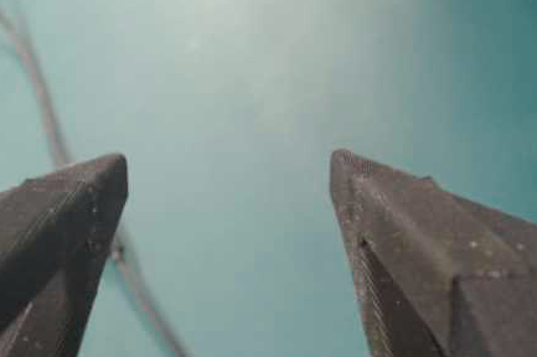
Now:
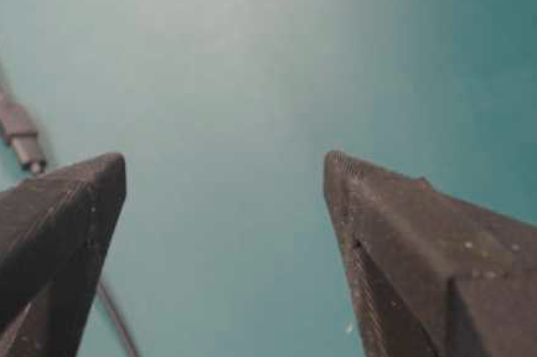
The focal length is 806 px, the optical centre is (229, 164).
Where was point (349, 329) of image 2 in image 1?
out of view
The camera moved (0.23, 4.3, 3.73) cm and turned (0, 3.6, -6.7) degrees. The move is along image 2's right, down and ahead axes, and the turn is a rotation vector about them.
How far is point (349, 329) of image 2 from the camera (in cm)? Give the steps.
Match in image 1: out of view, so can't triangulate
Estimated depth ≈ 34.6 cm
